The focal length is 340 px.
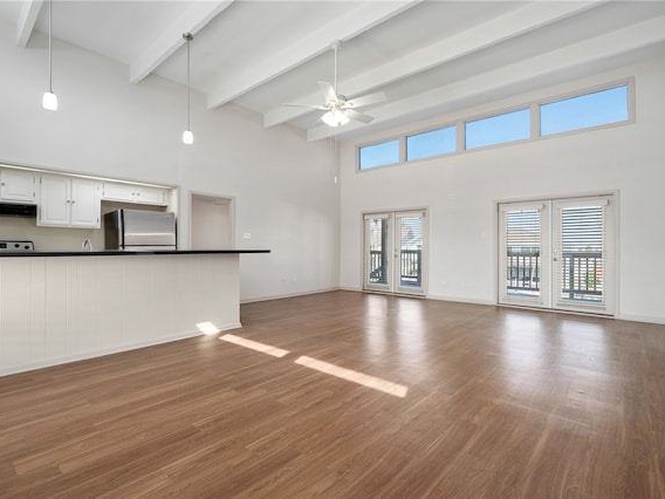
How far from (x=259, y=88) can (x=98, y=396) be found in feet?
18.0

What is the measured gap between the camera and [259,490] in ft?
5.10

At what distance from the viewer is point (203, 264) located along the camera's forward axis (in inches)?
174

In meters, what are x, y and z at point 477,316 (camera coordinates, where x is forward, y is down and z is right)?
(5.49, 1.09, 2.33)

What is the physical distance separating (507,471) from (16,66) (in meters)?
6.72

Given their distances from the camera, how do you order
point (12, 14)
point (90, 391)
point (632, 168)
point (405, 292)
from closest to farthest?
point (90, 391)
point (12, 14)
point (632, 168)
point (405, 292)

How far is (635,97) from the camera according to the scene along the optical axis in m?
5.18

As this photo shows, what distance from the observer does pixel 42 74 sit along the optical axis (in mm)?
4676

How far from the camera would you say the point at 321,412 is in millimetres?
2293

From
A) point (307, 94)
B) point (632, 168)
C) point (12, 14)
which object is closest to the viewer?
point (12, 14)

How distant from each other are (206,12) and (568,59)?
5.03 meters

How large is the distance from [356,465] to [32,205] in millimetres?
5368

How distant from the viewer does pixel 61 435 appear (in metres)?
2.03

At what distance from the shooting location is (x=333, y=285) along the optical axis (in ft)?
29.7

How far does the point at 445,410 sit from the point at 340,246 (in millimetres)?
7009

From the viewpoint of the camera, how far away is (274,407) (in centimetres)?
238

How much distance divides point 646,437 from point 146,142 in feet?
22.2

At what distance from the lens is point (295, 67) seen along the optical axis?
5239mm

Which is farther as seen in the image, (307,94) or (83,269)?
(307,94)

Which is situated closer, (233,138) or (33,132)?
(33,132)

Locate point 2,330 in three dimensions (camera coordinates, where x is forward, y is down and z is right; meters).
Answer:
(3.01, 0.71, -2.89)

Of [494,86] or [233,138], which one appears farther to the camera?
[233,138]

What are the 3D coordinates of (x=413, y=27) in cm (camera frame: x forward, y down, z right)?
(450, -294, 108)
